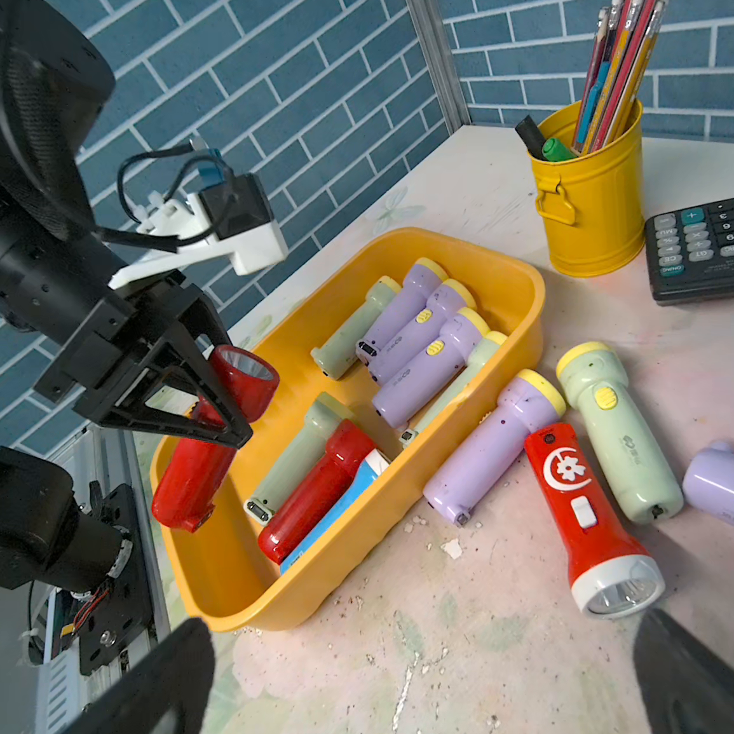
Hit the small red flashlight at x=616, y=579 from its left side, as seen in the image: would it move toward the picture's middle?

No

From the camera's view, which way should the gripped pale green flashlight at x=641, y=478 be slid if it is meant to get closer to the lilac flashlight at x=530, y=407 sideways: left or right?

Left

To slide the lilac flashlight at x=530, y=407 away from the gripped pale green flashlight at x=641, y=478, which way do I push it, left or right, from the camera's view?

Left

